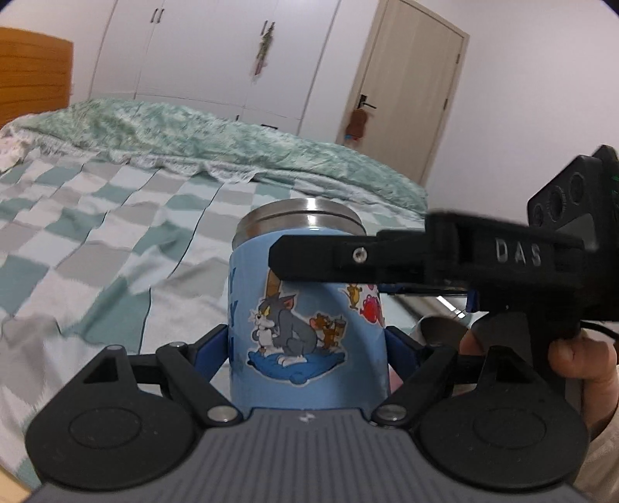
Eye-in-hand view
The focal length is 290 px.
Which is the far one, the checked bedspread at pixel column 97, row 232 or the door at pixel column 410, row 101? The door.
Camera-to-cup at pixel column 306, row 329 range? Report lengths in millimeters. Roughly 113 millimeters.
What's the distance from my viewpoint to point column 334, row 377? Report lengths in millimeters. Roughly 109 millimeters.
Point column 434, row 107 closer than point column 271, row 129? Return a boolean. False
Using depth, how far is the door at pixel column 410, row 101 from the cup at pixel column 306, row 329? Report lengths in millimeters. Roughly 2452 millimeters.
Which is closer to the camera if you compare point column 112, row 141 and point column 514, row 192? Point column 112, row 141.
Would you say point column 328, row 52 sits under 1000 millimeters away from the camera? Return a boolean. False
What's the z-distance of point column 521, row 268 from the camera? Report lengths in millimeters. Roughly 70 millimeters.
